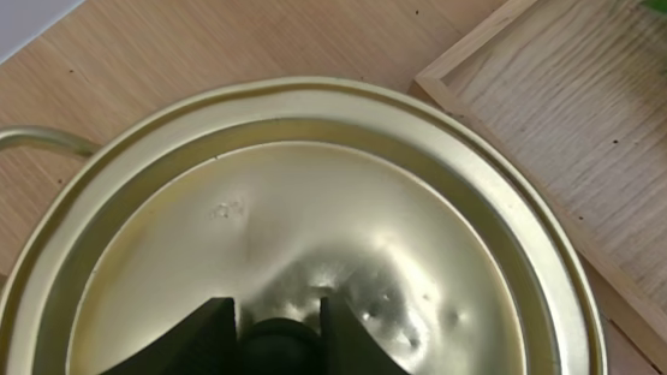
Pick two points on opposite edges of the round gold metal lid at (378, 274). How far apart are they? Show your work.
Physical size ≈ 16.1 cm
Edges: (36, 231), (592, 302)
Size in the image = √((592 − 36)² + (302 − 231)²) = 561 px
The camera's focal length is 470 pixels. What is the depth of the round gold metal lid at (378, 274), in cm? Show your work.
Distance from the camera = focal length × physical size / size in the image = 470 × 16.1 / 561 = 13.5 cm
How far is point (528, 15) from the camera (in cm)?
20.9
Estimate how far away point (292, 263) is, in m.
0.133
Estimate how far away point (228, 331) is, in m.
0.116
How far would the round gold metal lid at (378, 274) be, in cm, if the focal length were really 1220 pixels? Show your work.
Distance from the camera = focal length × physical size / size in the image = 1220 × 16.1 / 561 = 35.0 cm
